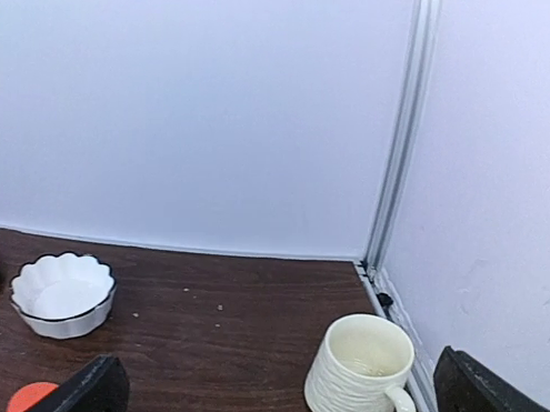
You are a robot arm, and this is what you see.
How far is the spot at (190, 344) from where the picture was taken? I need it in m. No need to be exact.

0.42

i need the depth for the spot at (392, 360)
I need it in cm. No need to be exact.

36

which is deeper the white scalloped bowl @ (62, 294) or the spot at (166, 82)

spot at (166, 82)

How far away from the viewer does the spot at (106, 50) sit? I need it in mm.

491

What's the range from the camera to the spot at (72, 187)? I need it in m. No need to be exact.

0.57

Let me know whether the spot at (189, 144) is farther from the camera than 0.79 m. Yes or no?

no

